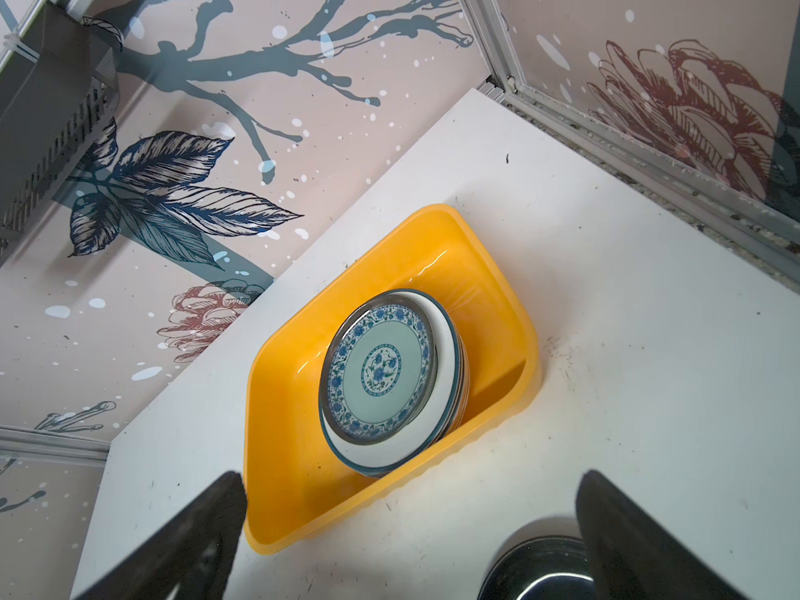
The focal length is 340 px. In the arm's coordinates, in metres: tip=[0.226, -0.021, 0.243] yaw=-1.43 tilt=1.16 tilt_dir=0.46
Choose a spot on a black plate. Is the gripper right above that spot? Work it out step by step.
Black plate: pixel (541, 571)
Where the gripper would land: (590, 524)
Error right in the image ≈ -0.038 m
Error up in the image ≈ -0.027 m
Image right, in the arm's axes = (cos(yaw), sin(yaw)) = (cos(-1.43), sin(-1.43)) = (0.140, -0.990)
Image up, in the arm's axes = (-sin(yaw), cos(yaw)) = (0.990, 0.140)
Move = error right · image right + error up · image up = -0.038 · (0.140, -0.990) + (-0.027) · (0.990, 0.140) = (-0.032, 0.034) m
Target = tip + move = (0.226, -0.021) + (-0.032, 0.034) = (0.194, 0.013) m
Distance to move = √((-0.032)² + 0.034²) = 0.047 m
Lined up (within 0.02 m)? 0.047 ≥ 0.02, so no
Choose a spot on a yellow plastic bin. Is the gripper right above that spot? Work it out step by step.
Yellow plastic bin: pixel (304, 490)
Where the gripper would land: (590, 524)
Error right in the image ≈ -0.313 m
Error up in the image ≈ 0.035 m
Image right, in the arm's axes = (cos(yaw), sin(yaw)) = (cos(-1.43), sin(-1.43)) = (0.140, -0.990)
Image up, in the arm's axes = (-sin(yaw), cos(yaw)) = (0.990, 0.140)
Move = error right · image right + error up · image up = -0.313 · (0.140, -0.990) + 0.035 · (0.990, 0.140) = (-0.009, 0.315) m
Target = tip + move = (0.226, -0.021) + (-0.009, 0.315) = (0.217, 0.294) m
Distance to move = √((-0.009)² + 0.315²) = 0.315 m
Lined up (within 0.02 m)? 0.315 ≥ 0.02, so no
